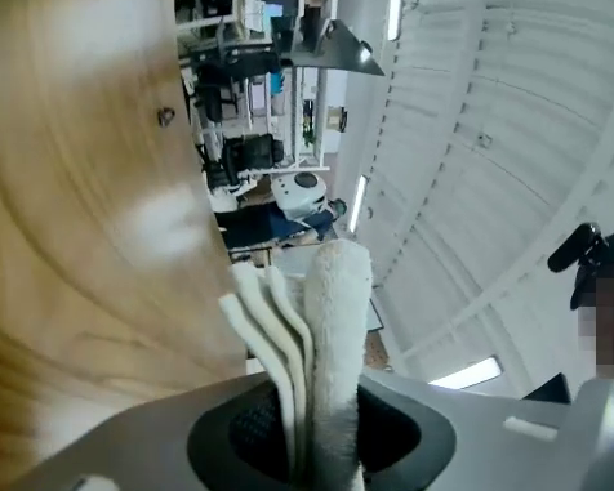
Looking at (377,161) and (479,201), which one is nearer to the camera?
(479,201)

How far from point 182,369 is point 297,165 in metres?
3.457

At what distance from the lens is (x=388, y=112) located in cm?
292.7

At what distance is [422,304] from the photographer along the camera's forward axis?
8.546ft

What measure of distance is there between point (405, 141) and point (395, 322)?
3109 millimetres

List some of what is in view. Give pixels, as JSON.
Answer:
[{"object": "cloth", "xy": [332, 333]}]

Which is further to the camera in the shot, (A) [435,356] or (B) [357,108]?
(B) [357,108]

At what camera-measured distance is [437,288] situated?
2304 millimetres

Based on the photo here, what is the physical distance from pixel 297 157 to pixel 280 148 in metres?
0.604

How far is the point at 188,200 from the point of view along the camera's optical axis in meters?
0.343

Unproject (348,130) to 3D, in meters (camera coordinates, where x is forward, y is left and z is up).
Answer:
(3.595, -0.790, 2.287)

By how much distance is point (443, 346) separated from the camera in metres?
2.097

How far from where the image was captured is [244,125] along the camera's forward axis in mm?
2356

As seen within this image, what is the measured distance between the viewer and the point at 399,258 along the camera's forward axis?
317.2cm

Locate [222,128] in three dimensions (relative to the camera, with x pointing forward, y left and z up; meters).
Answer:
(2.309, 1.094, 1.543)

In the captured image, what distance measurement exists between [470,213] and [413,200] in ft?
2.648

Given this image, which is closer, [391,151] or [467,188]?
[467,188]

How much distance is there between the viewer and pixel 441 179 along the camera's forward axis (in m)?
2.125
